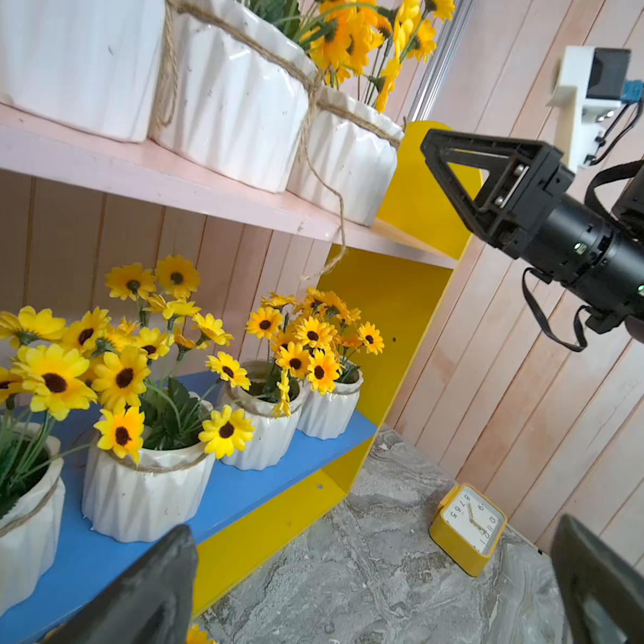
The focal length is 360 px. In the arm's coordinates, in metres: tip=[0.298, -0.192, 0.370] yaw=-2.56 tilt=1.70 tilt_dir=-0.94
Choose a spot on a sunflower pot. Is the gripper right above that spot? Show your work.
Sunflower pot: at (245, 70)
Where the gripper would land: below the image
Gap right in the image ≈ -0.117 m
Gap up in the image ≈ 0.158 m
Image right, in the arm's axes = (cos(yaw), sin(yaw)) = (cos(-2.56), sin(-2.56)) = (-0.836, -0.549)
Image up, in the arm's axes = (-sin(yaw), cos(yaw)) = (0.549, -0.836)
Move = gap right * image right + gap up * image up = -0.117 * (-0.836, -0.549) + 0.158 * (0.549, -0.836) = (0.185, -0.068) m
New position = tip + move = (0.298, -0.192) + (0.185, -0.068) = (0.483, -0.260) m
Length of the move = sqrt(0.185^2 + (-0.068)^2) = 0.197 m
Lined up (within 0.02 m)? 0.197 >= 0.02, so no
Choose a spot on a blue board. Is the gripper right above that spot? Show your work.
Blue board: at (91, 560)
Where the gripper would land: below the image
Gap right in the image ≈ -0.136 m
Gap up in the image ≈ 0.118 m
Image right, in the arm's axes = (cos(yaw), sin(yaw)) = (cos(-2.56), sin(-2.56)) = (-0.836, -0.549)
Image up, in the arm's axes = (-sin(yaw), cos(yaw)) = (0.549, -0.836)
Move = gap right * image right + gap up * image up = -0.136 * (-0.836, -0.549) + 0.118 * (0.549, -0.836) = (0.178, -0.024) m
New position = tip + move = (0.298, -0.192) + (0.178, -0.024) = (0.476, -0.216) m
Length of the move = sqrt(0.178^2 + (-0.024)^2) = 0.180 m
Lined up (within 0.02 m)? 0.180 >= 0.02, so no
